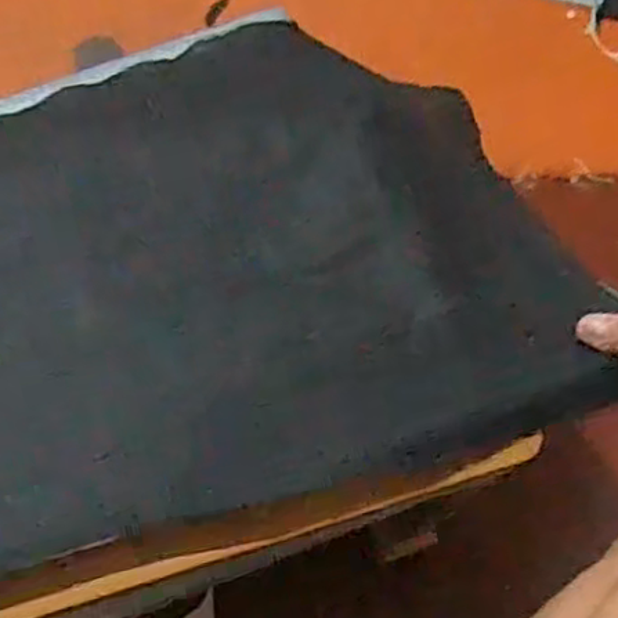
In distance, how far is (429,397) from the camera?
1.833 feet

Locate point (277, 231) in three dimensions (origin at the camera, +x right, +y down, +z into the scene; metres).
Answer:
(-0.023, -0.048, 0.572)

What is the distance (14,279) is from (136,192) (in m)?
0.097

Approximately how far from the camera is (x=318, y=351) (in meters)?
0.554

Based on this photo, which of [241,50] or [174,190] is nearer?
[174,190]

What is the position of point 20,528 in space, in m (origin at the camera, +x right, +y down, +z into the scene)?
(-0.175, 0.132, 0.482)

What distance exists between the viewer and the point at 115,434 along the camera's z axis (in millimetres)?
510

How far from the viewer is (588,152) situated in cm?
99.0

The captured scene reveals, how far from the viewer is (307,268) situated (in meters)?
0.569

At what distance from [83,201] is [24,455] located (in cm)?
17.2

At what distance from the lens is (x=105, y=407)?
0.515m

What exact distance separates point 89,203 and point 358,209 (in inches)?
7.07

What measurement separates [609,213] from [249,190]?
20.05 inches

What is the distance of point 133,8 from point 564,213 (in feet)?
1.741

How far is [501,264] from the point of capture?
2.028 ft

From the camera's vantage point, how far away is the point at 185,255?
544 mm

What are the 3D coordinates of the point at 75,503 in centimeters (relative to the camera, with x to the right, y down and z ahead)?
(-14.4, 11.9, 49.4)

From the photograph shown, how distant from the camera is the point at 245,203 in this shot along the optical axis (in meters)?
0.572

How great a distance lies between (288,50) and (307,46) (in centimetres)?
1.7

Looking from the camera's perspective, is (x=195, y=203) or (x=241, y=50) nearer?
(x=195, y=203)
